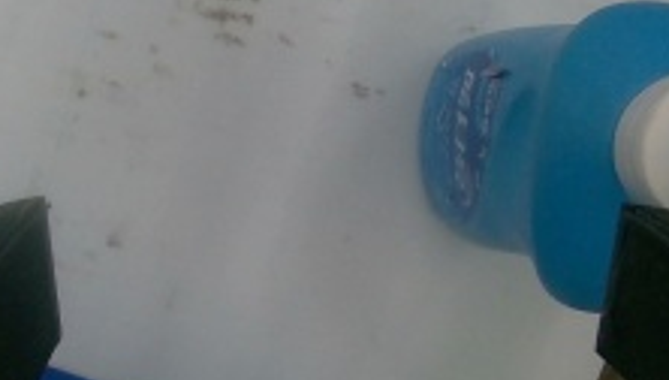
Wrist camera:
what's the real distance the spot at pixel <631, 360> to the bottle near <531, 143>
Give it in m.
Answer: Roughly 0.092 meters in a straight line.
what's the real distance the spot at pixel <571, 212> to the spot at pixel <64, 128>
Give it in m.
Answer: Roughly 0.244 meters in a straight line.
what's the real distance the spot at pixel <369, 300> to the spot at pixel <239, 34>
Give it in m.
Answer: Roughly 0.147 meters in a straight line.
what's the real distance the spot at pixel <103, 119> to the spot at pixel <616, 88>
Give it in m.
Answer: Roughly 0.238 meters in a straight line.
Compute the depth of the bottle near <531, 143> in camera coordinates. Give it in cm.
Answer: Close to 18.0 centimeters.
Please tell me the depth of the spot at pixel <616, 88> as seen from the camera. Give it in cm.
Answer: Estimated at 15.9 centimeters.
